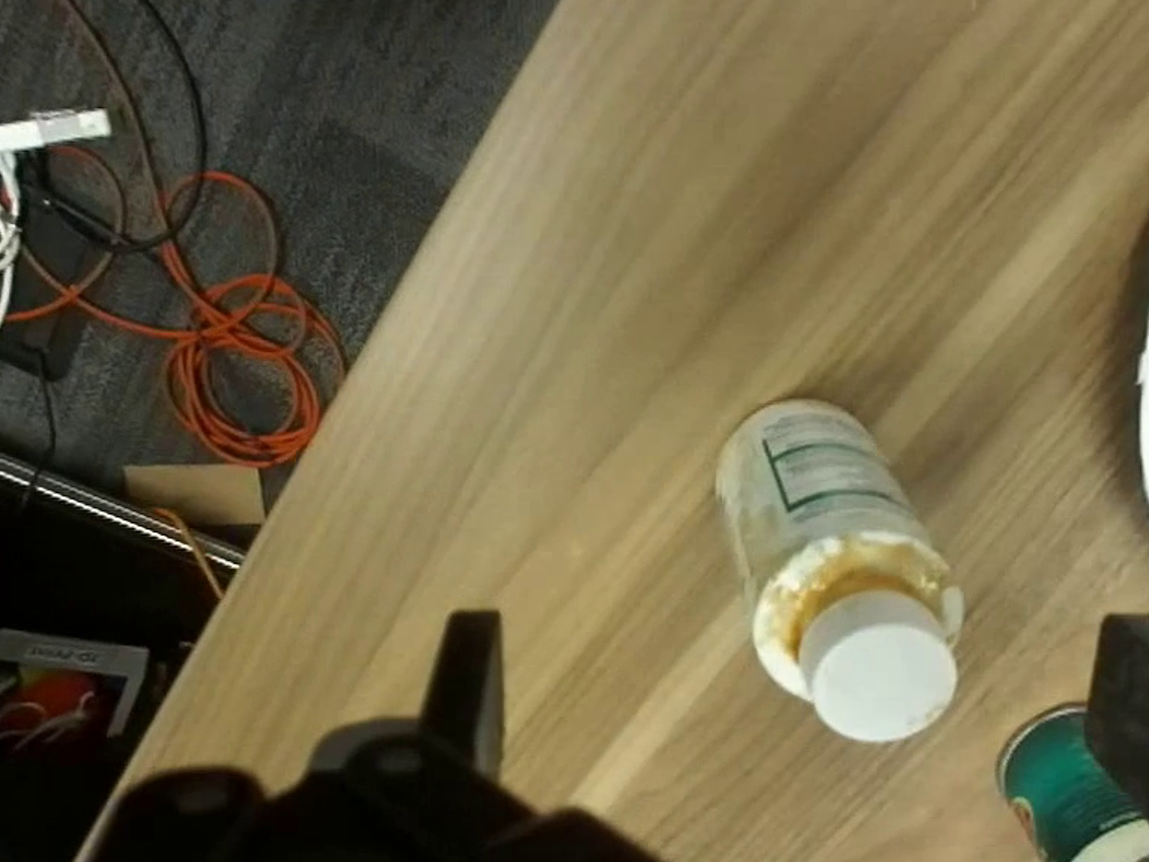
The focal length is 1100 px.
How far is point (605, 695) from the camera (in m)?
0.319
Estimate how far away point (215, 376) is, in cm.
140.7
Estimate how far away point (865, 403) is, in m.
0.279
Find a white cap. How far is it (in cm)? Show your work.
Location: (879, 662)
Opposite edges: (847, 597), (907, 735)
Apparent size = √((907 - 847)² + (735 - 597)²) = 150 px
Actual size ≈ 2.8 cm
Distance = focal length × actual size / apparent size = 1100 × 2.8 / 150 = 20.5 cm
